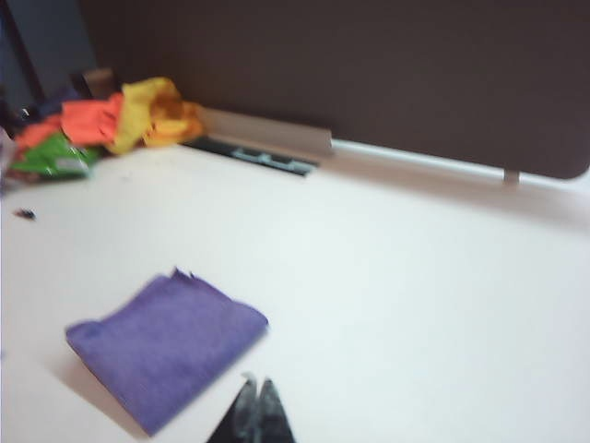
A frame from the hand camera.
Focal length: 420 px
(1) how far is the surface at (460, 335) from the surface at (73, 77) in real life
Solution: 116.9 centimetres.
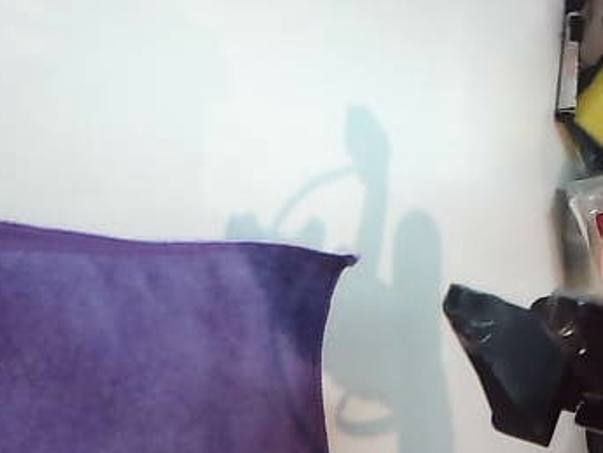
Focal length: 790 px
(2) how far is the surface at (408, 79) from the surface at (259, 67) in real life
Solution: 15.4 centimetres.
